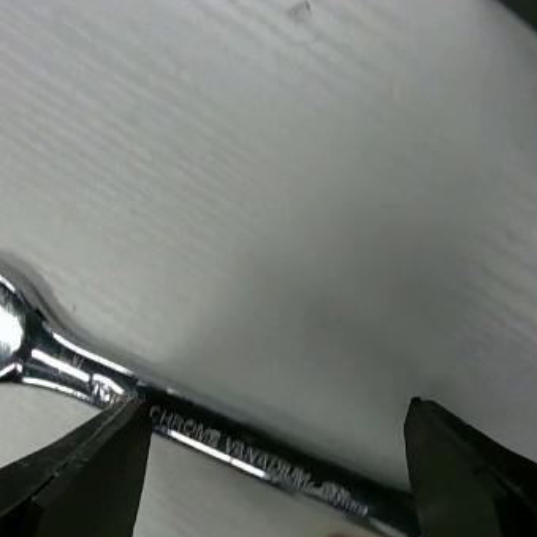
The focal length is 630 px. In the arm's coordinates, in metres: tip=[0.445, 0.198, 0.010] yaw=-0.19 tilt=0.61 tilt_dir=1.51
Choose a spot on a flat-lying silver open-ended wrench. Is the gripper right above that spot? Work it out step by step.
Flat-lying silver open-ended wrench: pixel (247, 452)
Spot straight below the gripper: (274, 407)
Offset right in the picture: about -0.007 m
Offset up in the picture: about -0.012 m
Picture right, in the arm's axes = (cos(yaw), sin(yaw)) = (cos(-0.19), sin(-0.19)) = (0.982, -0.189)
Picture up, in the arm's axes = (-sin(yaw), cos(yaw)) = (0.189, 0.982)
Move = offset right * picture right + offset up * picture up = -0.007 * (0.982, -0.189) + (-0.012) * (0.189, 0.982) = (-0.009, -0.010) m
Goal = tip + move = (0.445, 0.198) + (-0.009, -0.010) = (0.436, 0.188) m
Length of the move = sqrt((-0.009)^2 + (-0.010)^2) = 0.013 m
Lined up (within 0.02 m)? 0.013 < 0.02, so yes
